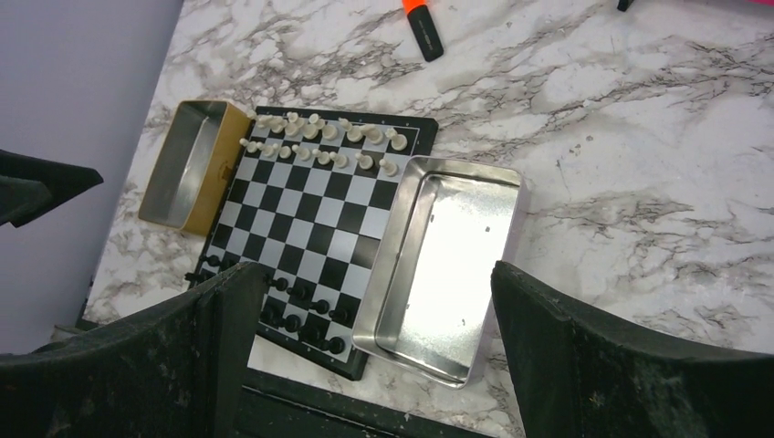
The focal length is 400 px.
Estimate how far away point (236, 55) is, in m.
0.645
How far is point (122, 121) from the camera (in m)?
0.735
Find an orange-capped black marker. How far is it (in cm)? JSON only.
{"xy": [428, 40], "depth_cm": 46.0}
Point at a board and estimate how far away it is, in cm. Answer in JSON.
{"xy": [302, 216], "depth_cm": 46.8}
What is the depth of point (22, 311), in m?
0.620
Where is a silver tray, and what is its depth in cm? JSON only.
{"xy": [455, 214], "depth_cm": 39.9}
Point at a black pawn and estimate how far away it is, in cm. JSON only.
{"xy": [320, 306], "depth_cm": 41.5}
